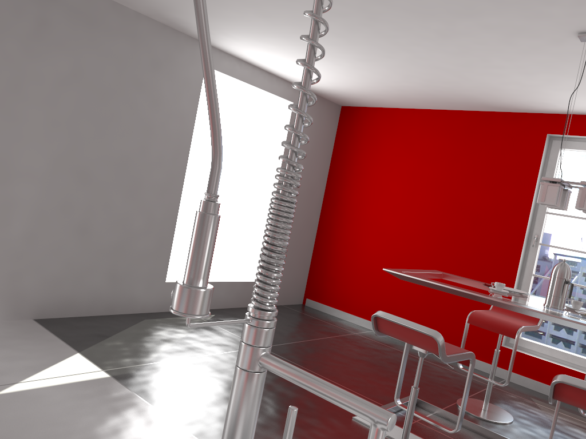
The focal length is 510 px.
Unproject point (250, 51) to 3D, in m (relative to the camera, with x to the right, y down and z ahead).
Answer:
(-0.39, -1.57, 4.73)

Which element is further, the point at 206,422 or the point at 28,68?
the point at 28,68

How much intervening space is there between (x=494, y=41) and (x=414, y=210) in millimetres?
2576

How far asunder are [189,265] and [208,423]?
258 centimetres

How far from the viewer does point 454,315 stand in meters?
5.29

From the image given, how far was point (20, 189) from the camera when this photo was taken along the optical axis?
3.76 meters

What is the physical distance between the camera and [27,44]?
363cm

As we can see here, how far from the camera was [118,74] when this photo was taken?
4.17m

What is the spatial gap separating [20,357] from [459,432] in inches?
115

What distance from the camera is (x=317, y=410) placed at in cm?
332

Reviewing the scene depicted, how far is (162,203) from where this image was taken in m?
4.72

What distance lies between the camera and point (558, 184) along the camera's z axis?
9.41ft

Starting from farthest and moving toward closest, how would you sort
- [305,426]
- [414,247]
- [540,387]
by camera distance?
[414,247] → [540,387] → [305,426]

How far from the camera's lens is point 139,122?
14.4 ft

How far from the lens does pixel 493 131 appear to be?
5210 millimetres

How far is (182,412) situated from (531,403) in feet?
10.0

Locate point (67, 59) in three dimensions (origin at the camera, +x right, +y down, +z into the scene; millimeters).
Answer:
(-1711, -1220, 3856)

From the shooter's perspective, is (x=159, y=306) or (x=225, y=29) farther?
(x=159, y=306)

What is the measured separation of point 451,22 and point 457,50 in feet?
1.65

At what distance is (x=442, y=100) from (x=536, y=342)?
100 inches

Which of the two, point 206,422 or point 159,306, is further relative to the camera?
point 159,306

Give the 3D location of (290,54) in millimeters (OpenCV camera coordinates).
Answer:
(-23, -1494, 4591)

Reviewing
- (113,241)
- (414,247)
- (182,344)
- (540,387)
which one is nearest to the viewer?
(182,344)
